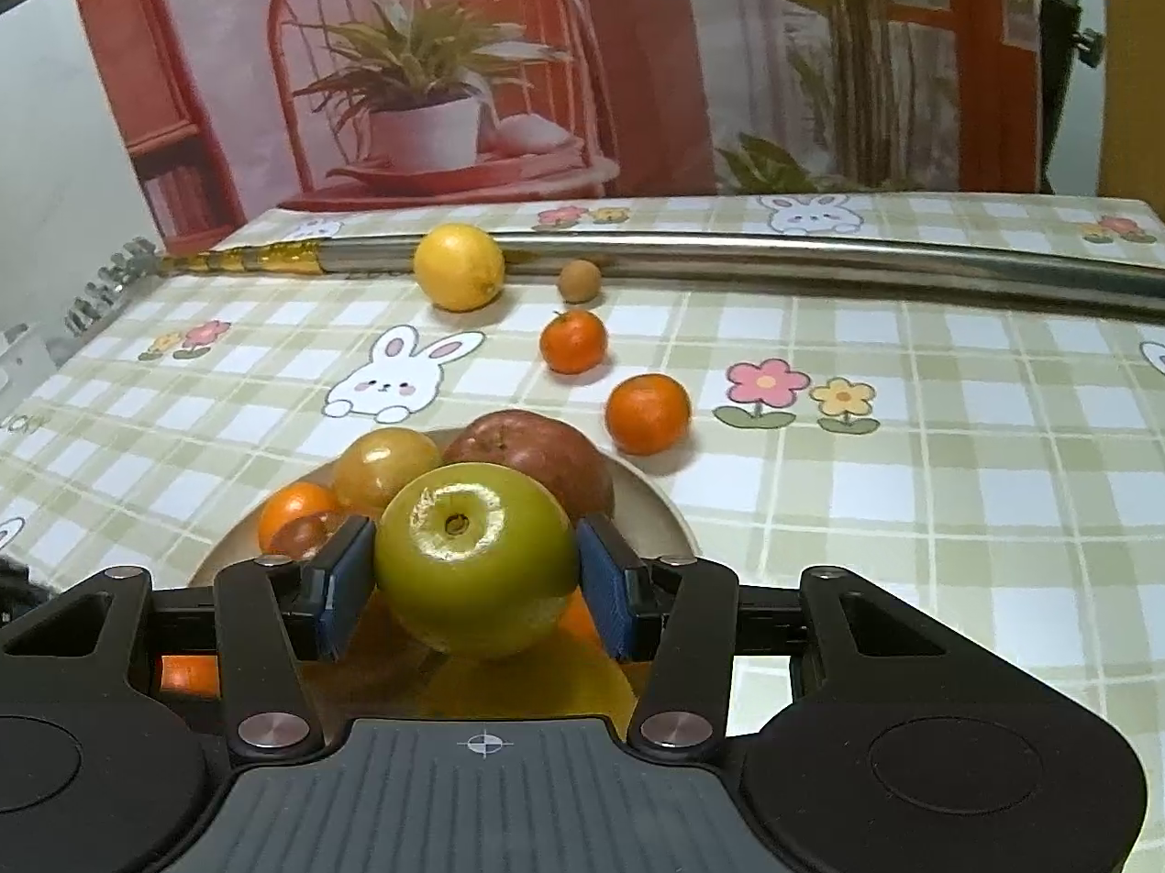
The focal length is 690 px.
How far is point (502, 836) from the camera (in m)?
0.043
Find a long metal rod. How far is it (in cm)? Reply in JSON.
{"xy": [830, 260], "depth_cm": 35.0}
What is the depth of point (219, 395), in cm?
42.5
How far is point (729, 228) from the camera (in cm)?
46.1
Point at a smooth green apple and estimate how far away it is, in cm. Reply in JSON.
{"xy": [477, 558], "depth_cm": 12.7}
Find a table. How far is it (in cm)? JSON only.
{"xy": [922, 508], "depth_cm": 22.3}
